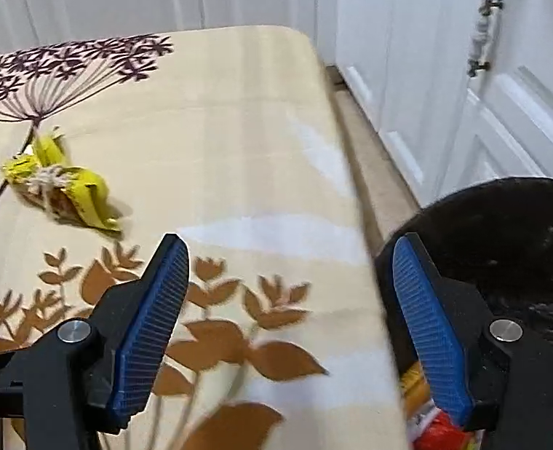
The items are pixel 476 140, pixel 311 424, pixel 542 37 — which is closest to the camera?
pixel 311 424

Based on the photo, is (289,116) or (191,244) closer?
(191,244)

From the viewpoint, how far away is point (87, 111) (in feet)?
0.804

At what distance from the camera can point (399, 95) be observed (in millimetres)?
826

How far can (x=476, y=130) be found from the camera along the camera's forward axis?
0.596 meters

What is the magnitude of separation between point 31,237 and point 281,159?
0.125 metres

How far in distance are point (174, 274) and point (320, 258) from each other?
77 mm

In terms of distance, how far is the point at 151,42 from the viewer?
0.292 m

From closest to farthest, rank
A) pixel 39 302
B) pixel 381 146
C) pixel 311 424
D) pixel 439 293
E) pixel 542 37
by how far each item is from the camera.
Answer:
pixel 439 293 < pixel 311 424 < pixel 39 302 < pixel 542 37 < pixel 381 146

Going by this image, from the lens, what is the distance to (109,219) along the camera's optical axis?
192 mm

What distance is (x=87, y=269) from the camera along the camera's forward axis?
176 millimetres

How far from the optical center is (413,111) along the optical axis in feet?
2.586

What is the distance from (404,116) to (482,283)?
1.863 feet

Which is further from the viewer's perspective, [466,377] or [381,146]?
[381,146]

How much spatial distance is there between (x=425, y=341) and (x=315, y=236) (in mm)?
92

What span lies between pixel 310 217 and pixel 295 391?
2.95 inches

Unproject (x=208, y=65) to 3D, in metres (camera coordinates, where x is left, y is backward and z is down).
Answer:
(0.044, -0.267, -0.099)

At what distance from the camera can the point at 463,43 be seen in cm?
56.1

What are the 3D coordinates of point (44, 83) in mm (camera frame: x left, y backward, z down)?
(161, -268, -90)

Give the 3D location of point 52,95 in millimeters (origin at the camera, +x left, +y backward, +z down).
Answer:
(148, -259, -78)

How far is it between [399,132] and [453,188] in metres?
0.222

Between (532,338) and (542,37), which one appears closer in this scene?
(532,338)

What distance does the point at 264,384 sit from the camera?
14.5 centimetres
